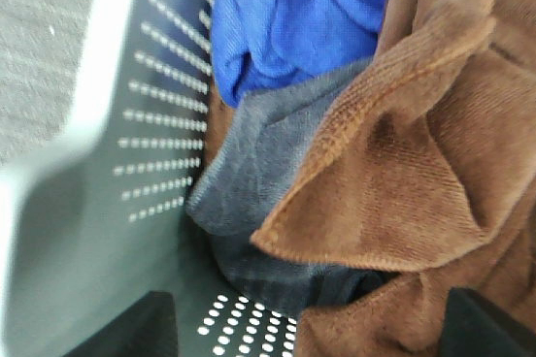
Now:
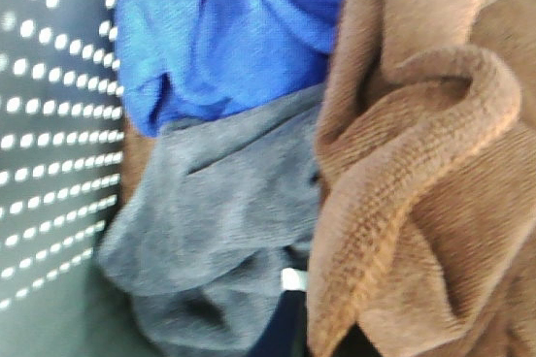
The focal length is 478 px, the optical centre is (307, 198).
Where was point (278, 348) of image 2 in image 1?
on the gripper
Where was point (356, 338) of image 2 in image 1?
on the gripper
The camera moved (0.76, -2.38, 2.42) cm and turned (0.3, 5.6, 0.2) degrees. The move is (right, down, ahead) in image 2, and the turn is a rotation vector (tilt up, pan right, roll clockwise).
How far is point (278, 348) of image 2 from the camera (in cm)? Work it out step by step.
Match in image 1: it moves with the camera, so can't triangulate
Depth ≈ 8.8 cm
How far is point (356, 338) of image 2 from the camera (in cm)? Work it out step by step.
Match in image 1: it moves with the camera, so can't triangulate
Depth ≈ 9.2 cm
